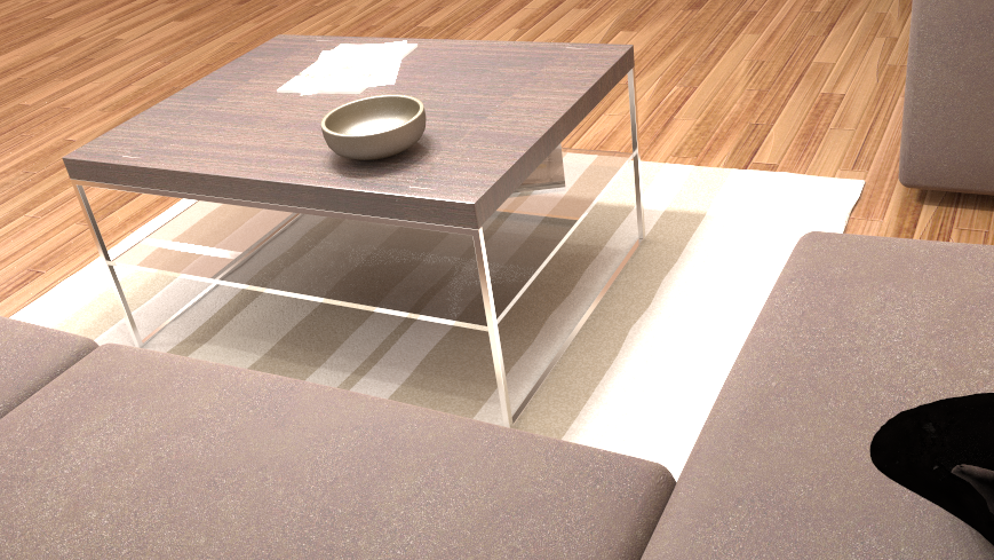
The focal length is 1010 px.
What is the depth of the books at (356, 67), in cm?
264.7
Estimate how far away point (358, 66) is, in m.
2.655
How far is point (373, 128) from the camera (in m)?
2.102
